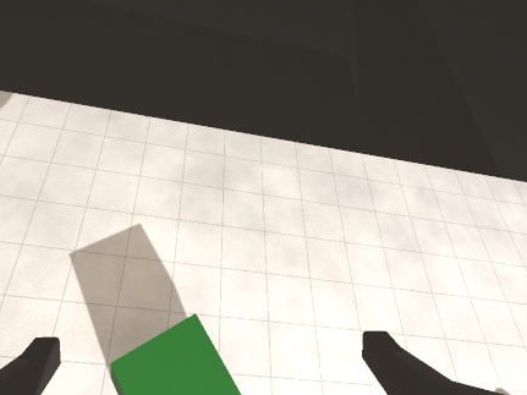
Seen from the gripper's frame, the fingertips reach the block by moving 15 millimeters to the left, 40 millimeters down and 38 millimeters forward.
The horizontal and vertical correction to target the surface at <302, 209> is 66 millimeters to the right and 11 millimeters up.
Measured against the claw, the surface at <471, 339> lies right.
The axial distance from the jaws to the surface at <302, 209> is 160 millimeters.
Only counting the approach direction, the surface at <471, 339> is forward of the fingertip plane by 122 millimeters.
